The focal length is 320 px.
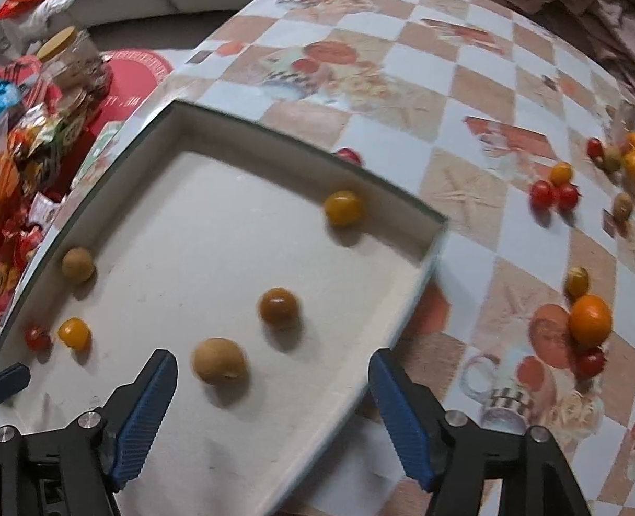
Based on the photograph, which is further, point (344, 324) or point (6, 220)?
point (6, 220)

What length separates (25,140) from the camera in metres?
0.397

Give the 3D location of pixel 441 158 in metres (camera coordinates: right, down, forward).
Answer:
(0.094, -0.073, 0.218)

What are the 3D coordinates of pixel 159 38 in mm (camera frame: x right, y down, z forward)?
(-717, -1088, 1154)

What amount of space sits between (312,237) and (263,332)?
0.064 metres

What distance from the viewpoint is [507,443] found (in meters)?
0.069

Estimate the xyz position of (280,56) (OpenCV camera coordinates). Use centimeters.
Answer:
(-2.9, -19.4, 26.3)

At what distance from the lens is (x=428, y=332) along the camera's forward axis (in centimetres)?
17.8

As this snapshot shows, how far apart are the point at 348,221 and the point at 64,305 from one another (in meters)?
0.210

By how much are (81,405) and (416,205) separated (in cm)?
24.5

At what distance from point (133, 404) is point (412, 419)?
7.9cm

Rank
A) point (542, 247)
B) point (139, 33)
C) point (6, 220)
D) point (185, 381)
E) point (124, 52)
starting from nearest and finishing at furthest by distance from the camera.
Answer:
point (185, 381) < point (542, 247) < point (6, 220) < point (124, 52) < point (139, 33)

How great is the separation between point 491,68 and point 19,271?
77.5 cm

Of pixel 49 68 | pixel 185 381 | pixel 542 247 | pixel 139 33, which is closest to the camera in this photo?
pixel 185 381

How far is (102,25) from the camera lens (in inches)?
51.25

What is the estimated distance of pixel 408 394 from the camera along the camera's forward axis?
89mm

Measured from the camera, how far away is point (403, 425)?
0.271 ft

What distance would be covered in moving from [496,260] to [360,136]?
0.424 feet

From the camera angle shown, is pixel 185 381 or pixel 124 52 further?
pixel 124 52

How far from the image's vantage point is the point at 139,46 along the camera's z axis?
3.761ft

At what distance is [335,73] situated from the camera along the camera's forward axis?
251 mm

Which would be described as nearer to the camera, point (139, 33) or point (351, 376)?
point (351, 376)

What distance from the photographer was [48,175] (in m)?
0.391
